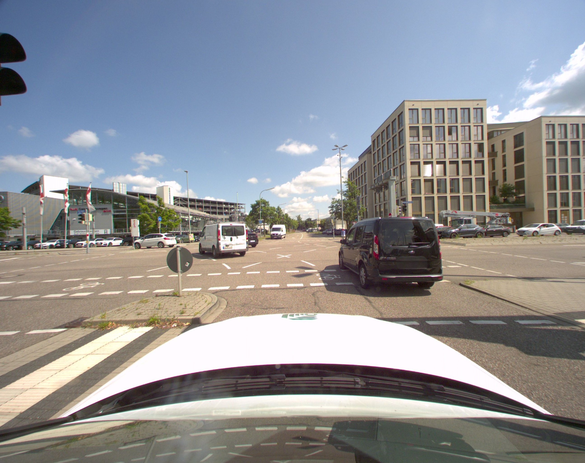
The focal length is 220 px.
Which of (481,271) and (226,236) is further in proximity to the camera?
(226,236)

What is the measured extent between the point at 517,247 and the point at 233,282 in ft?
55.0

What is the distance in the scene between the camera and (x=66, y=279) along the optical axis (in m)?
7.76

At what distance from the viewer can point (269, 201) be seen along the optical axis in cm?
4404

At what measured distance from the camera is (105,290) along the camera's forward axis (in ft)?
20.2

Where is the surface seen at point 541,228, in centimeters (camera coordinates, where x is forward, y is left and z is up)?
(2487, -2785, 19)

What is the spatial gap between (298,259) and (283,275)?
3558 mm

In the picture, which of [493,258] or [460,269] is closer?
[460,269]

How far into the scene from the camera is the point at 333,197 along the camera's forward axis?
1846 inches

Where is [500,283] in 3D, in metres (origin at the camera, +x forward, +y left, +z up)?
(5.73, -5.33, -1.36)

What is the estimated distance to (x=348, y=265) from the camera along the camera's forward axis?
7601 millimetres

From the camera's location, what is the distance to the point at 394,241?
4575 mm

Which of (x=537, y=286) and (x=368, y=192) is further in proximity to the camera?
(x=368, y=192)

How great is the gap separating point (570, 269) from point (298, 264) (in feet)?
30.9

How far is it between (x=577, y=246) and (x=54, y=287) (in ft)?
82.8

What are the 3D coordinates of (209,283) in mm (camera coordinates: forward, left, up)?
(6623, 2637, -1599)

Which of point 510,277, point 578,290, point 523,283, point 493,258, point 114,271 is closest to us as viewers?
point 578,290

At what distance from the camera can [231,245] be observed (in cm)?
1197

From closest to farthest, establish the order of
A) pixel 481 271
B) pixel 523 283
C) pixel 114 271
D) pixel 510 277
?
pixel 523 283 < pixel 510 277 < pixel 481 271 < pixel 114 271

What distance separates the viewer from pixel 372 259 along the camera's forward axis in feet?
16.4

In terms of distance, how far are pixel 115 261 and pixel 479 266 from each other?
56.8ft

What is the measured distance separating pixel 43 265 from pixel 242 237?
36.8ft

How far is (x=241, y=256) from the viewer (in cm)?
1260
